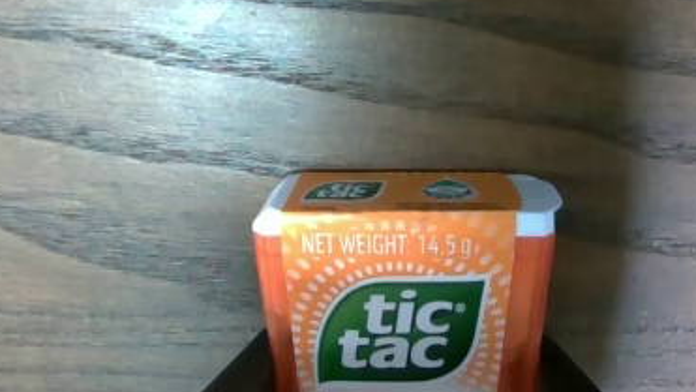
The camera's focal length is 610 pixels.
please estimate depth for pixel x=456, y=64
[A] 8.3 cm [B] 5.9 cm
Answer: [A]
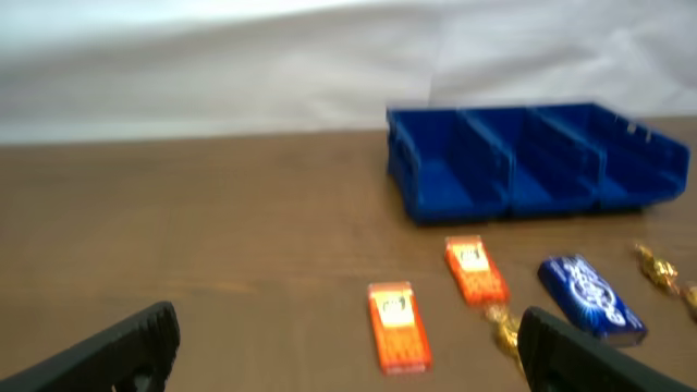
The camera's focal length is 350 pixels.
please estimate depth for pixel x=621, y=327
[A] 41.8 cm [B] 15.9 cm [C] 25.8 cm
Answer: [C]
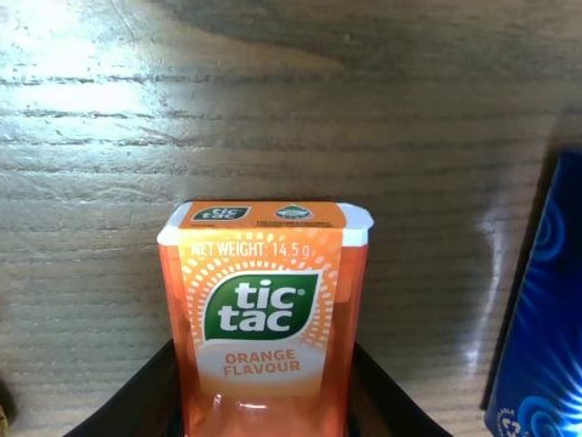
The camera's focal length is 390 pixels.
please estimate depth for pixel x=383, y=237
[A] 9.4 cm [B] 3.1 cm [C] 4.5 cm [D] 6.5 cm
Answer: [A]
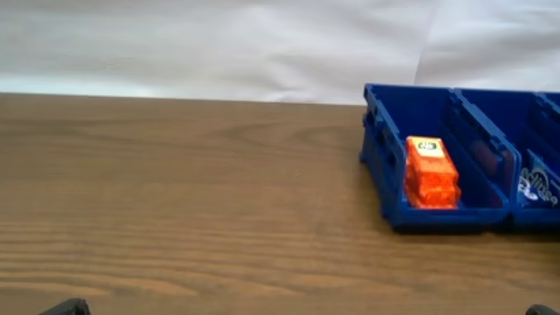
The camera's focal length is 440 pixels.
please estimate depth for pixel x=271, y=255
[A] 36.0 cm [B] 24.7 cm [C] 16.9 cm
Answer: [A]
